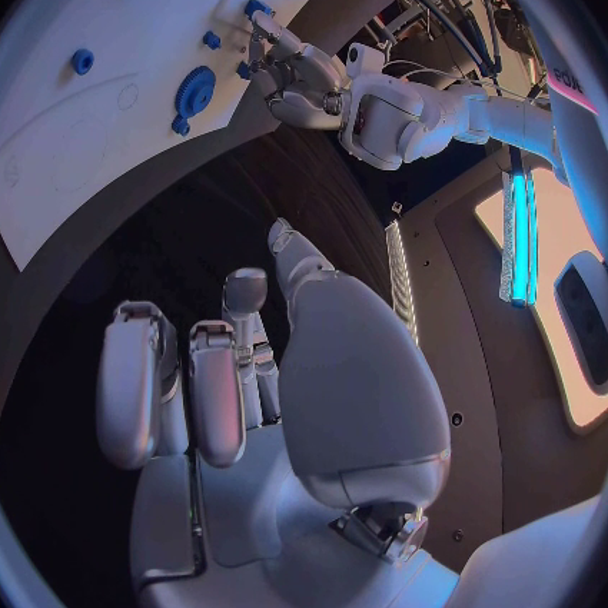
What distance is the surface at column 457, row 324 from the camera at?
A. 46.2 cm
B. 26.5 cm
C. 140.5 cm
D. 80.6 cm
C. 140.5 cm
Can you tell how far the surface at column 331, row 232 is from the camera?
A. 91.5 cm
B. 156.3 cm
B. 156.3 cm
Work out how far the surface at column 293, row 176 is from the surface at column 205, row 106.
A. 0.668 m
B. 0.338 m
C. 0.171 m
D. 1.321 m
D. 1.321 m
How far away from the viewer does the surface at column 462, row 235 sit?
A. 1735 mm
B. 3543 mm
A. 1735 mm
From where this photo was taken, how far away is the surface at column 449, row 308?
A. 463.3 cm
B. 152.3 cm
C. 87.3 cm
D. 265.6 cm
B. 152.3 cm
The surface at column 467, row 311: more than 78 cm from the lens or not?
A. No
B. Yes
B. Yes
